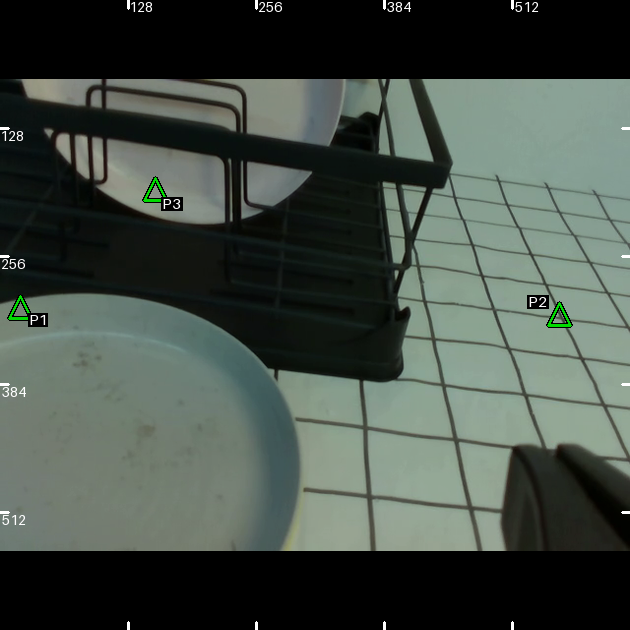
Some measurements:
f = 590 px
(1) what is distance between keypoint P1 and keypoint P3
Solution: I'd say 14.1cm.
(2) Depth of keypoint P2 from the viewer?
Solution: I'd say 41.5cm.
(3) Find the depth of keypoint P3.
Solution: Around 40.3cm.
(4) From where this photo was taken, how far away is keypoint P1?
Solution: 29.6cm.
